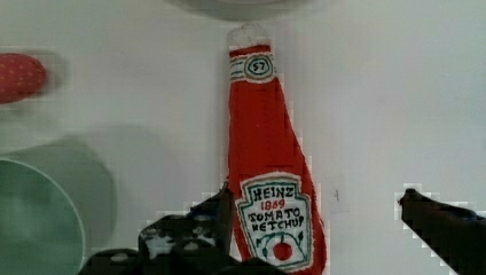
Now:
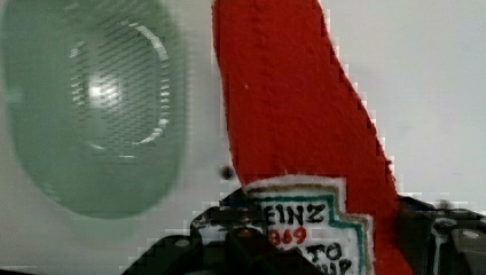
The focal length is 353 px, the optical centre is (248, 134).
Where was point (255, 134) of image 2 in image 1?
moved
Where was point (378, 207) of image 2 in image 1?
moved
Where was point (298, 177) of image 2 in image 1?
moved
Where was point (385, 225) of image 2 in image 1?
moved
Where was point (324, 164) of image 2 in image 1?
moved
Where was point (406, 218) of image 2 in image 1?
on the gripper
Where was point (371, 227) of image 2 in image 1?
moved
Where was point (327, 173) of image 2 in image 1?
moved
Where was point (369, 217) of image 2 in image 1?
moved
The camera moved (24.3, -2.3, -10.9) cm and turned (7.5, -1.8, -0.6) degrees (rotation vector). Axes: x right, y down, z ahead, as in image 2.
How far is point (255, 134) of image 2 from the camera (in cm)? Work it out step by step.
Same point in image 1: it moved, so can't triangulate
Estimated depth ≈ 13.8 cm
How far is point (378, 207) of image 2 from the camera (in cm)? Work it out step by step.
Same point in image 1: it moved, so can't triangulate
Estimated depth ≈ 13.9 cm
